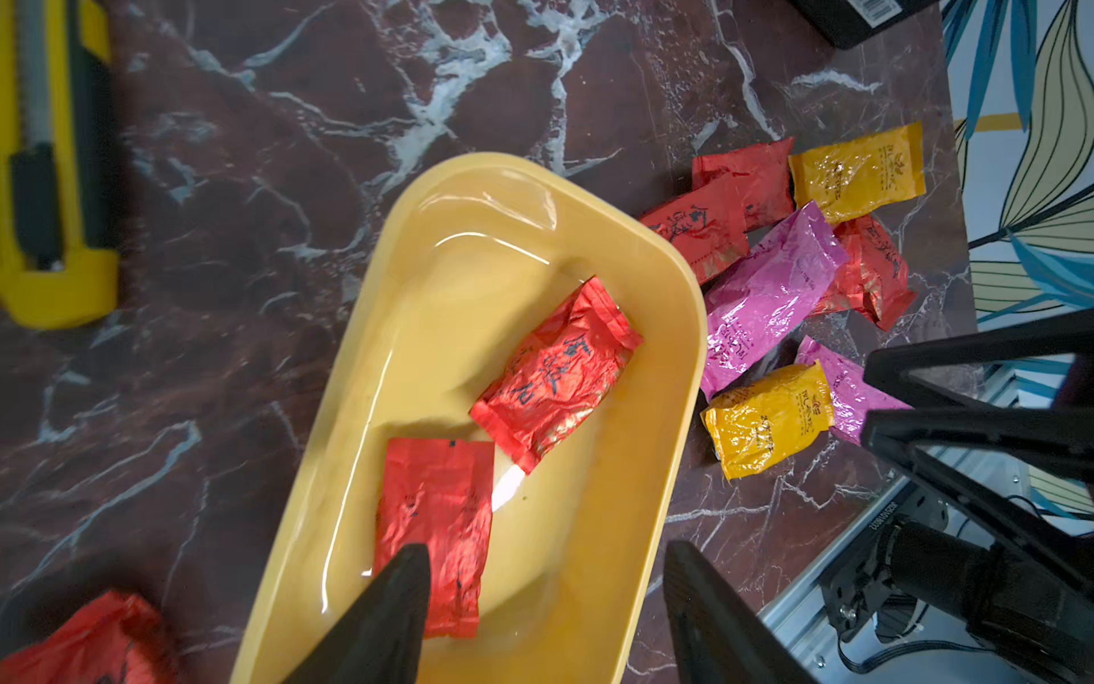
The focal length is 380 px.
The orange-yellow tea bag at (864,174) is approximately 53 mm in width.
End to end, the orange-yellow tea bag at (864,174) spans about 110 mm.
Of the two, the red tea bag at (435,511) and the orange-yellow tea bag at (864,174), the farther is the orange-yellow tea bag.
